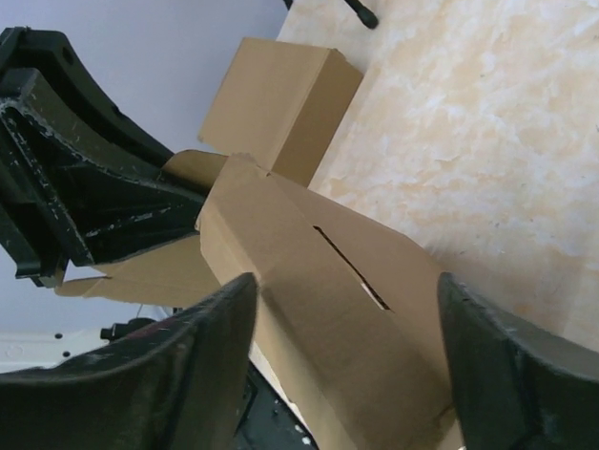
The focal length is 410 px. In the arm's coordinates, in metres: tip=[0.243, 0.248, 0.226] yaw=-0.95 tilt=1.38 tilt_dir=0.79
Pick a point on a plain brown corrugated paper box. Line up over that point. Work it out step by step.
Plain brown corrugated paper box: at (354, 354)
Going straight down, the gripper lands at: (347, 280)
Error right in the image ≈ 0.009 m
Error up in the image ≈ -0.027 m
Image right, in the arm's axes = (cos(yaw), sin(yaw)) = (cos(-0.95), sin(-0.95)) = (0.582, -0.813)
Image up, in the arm's axes = (-sin(yaw), cos(yaw)) = (0.813, 0.582)
Move = error right · image right + error up · image up = 0.009 · (0.582, -0.813) + (-0.027) · (0.813, 0.582) = (-0.017, -0.023) m
New position = tip + move = (0.243, 0.248) + (-0.017, -0.023) = (0.226, 0.225) m
Length of the move = √((-0.017)² + (-0.023)²) = 0.029 m
Lined up to begin with (within 0.02 m)? 0.029 ≥ 0.02, so no
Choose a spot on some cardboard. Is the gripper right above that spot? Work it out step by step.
Cardboard: at (289, 84)
Going straight down, the gripper lands at: (347, 280)
Error right in the image ≈ -0.229 m
Error up in the image ≈ 0.338 m
Image right, in the arm's axes = (cos(yaw), sin(yaw)) = (cos(-0.95), sin(-0.95)) = (0.582, -0.813)
Image up, in the arm's axes = (-sin(yaw), cos(yaw)) = (0.813, 0.582)
Move = error right · image right + error up · image up = -0.229 · (0.582, -0.813) + 0.338 · (0.813, 0.582) = (0.142, 0.383) m
New position = tip + move = (0.243, 0.248) + (0.142, 0.383) = (0.385, 0.631) m
Length of the move = √(0.142² + 0.383²) = 0.408 m
Lined up (within 0.02 m)? 0.408 ≥ 0.02, so no
